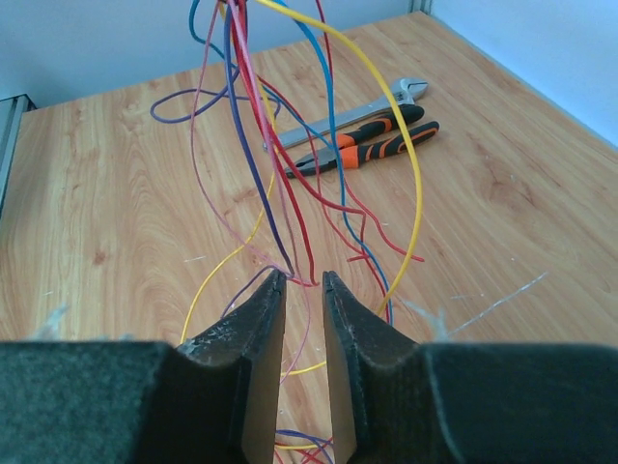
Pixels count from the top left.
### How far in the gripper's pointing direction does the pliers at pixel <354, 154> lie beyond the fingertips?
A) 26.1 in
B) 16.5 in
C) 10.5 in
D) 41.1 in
C

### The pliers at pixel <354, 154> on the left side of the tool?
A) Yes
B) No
B

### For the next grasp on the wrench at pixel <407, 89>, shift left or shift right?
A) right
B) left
A

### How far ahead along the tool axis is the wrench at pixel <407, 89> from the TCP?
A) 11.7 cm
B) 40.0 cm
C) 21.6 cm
B

